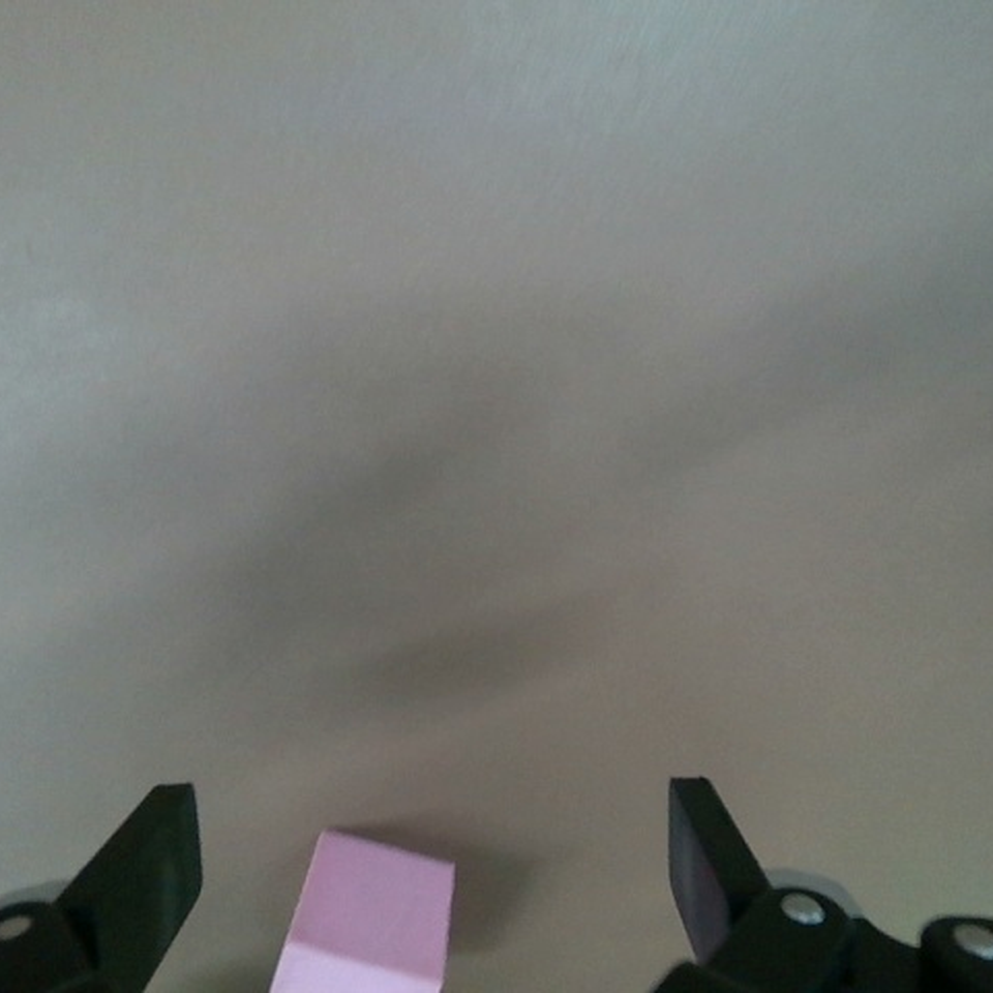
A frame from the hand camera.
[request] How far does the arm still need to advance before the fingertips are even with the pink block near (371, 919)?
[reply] About 144 millimeters.
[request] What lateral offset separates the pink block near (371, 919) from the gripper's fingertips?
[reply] Left: 35 millimeters.
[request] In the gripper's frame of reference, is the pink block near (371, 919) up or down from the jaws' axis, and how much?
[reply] Down: 127 millimeters.
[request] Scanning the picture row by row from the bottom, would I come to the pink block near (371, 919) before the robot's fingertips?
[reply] Yes.
